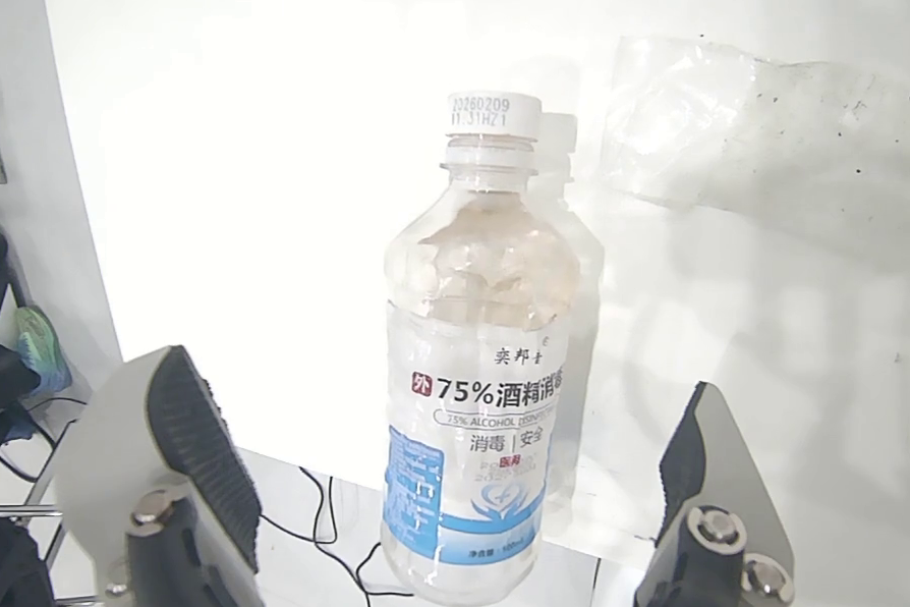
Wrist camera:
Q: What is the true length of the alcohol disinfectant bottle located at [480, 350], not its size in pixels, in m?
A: around 0.176 m
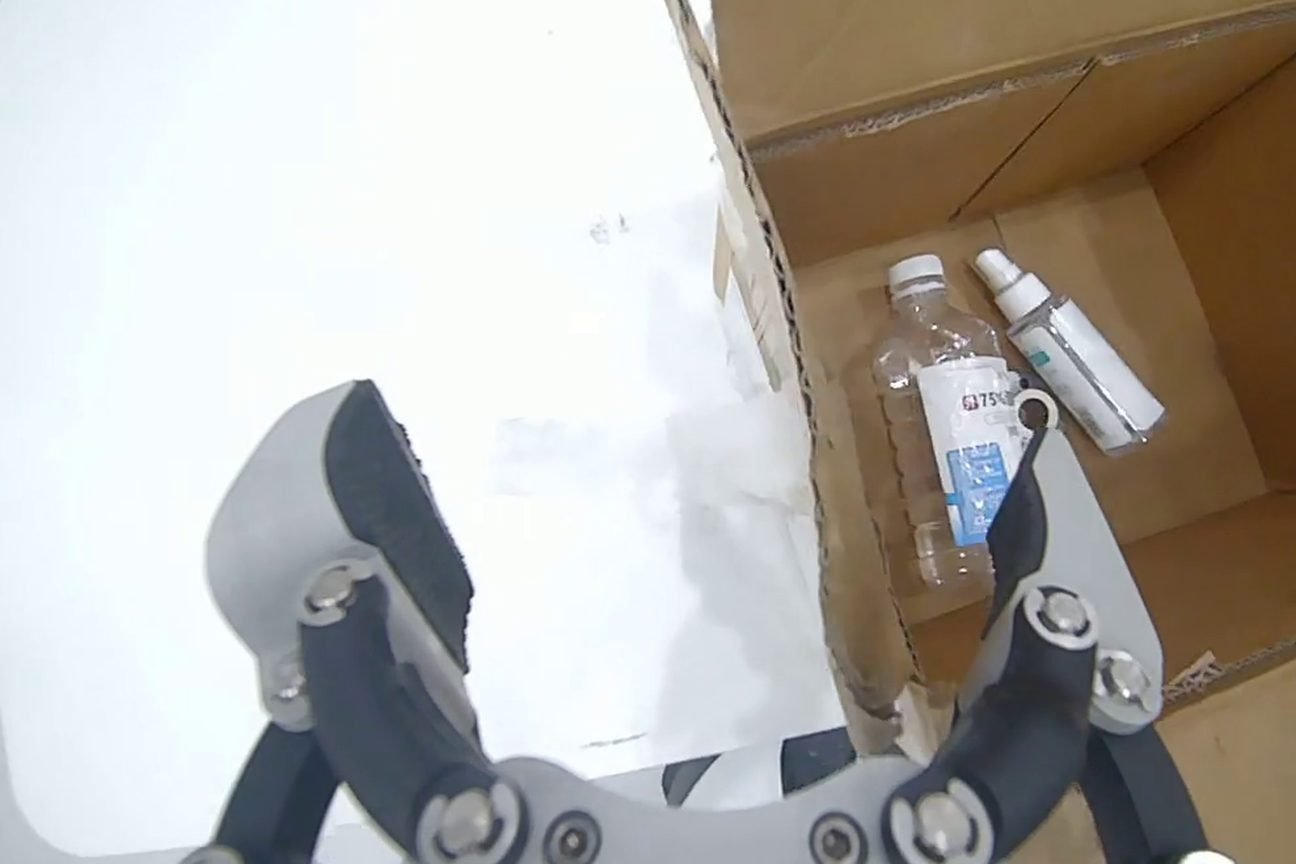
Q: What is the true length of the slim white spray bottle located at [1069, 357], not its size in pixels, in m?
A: around 0.139 m
